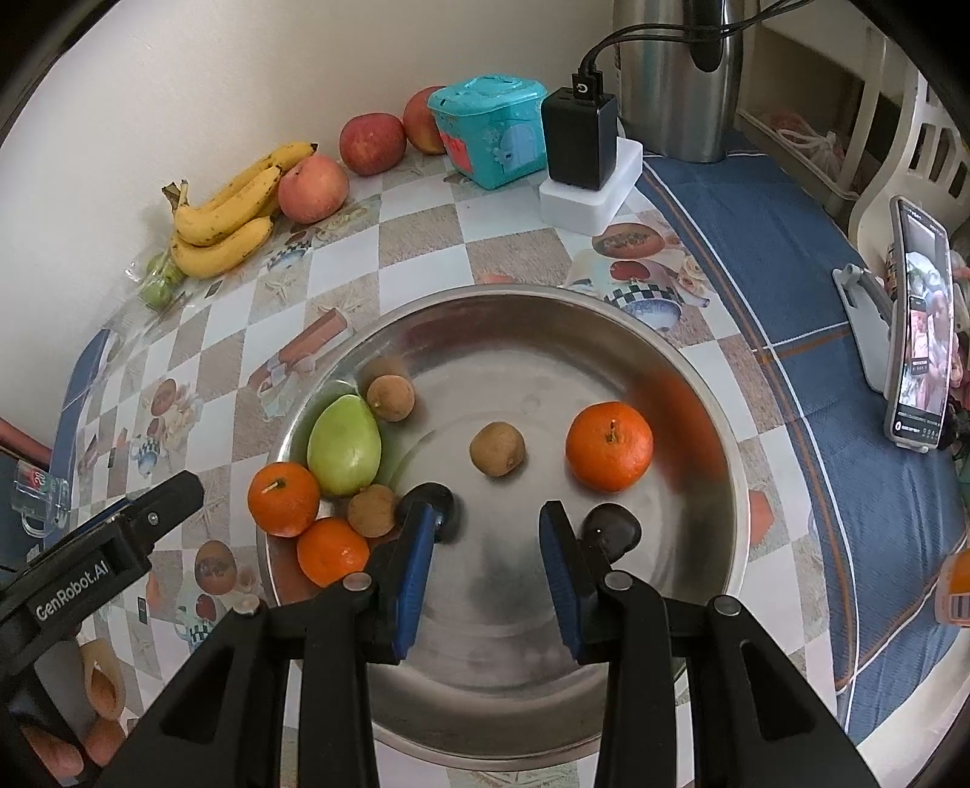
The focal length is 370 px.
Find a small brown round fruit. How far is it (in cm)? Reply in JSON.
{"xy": [496, 450], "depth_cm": 16.8}
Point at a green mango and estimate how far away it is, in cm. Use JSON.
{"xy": [345, 439], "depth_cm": 17.5}
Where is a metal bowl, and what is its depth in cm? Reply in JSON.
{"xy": [490, 690], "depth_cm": 14.5}
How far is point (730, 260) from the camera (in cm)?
20.6
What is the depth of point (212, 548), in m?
0.205
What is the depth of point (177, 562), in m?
0.206
